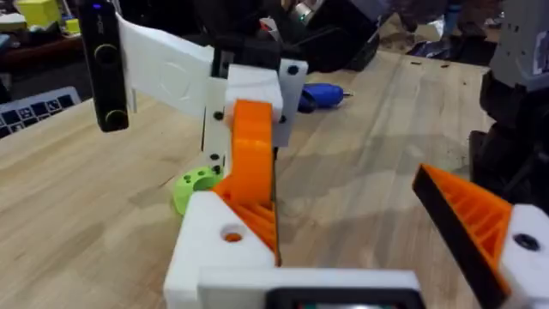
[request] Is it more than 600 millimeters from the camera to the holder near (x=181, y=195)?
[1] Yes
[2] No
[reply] 2
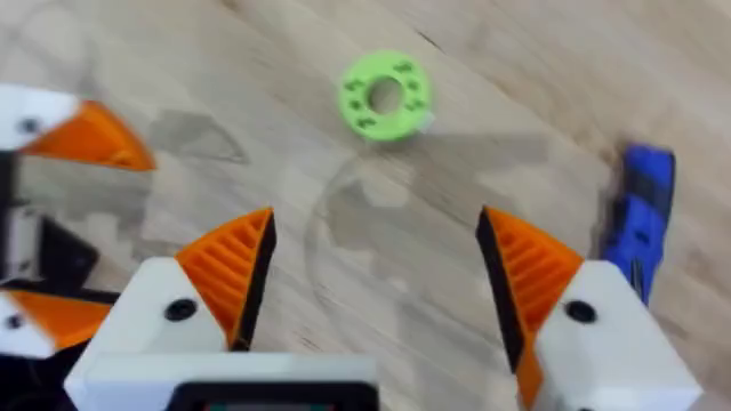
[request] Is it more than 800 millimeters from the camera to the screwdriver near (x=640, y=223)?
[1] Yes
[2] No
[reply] 2
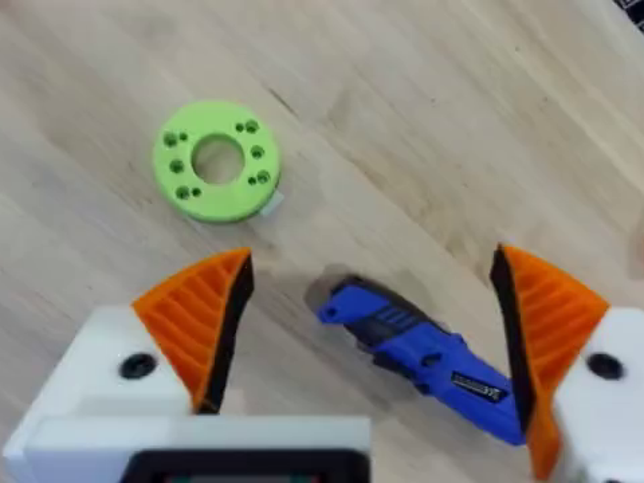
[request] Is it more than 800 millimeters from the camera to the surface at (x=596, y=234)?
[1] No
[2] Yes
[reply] 1
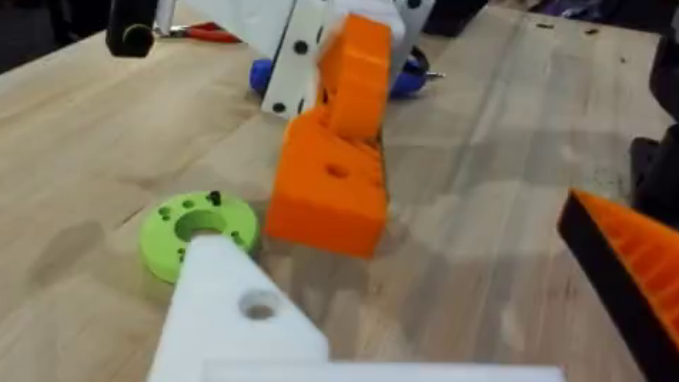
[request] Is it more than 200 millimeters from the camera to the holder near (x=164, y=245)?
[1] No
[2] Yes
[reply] 2
